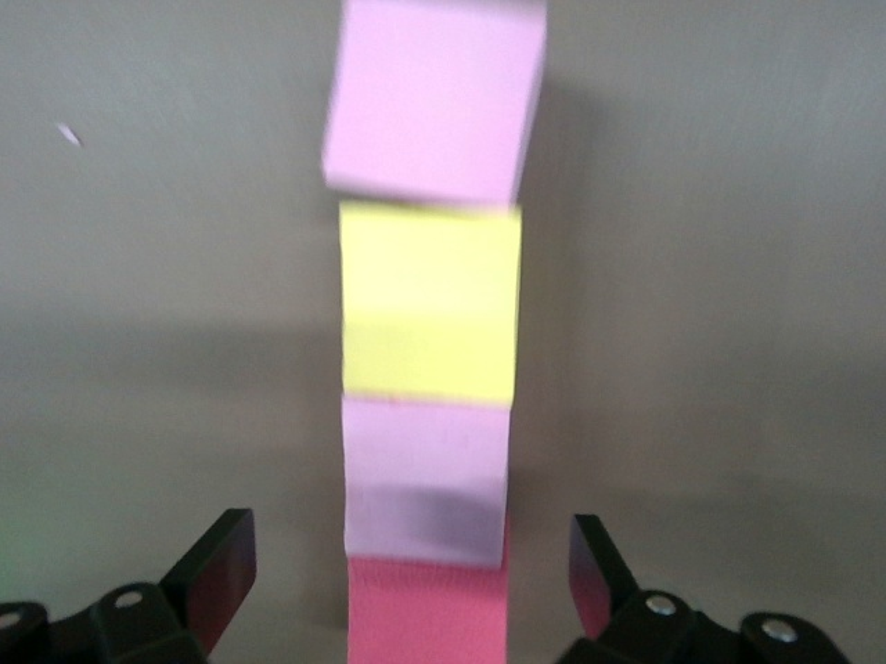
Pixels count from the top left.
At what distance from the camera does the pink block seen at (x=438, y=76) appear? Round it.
16 cm
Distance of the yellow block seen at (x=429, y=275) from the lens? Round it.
17 cm
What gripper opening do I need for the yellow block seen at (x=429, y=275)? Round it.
6 cm
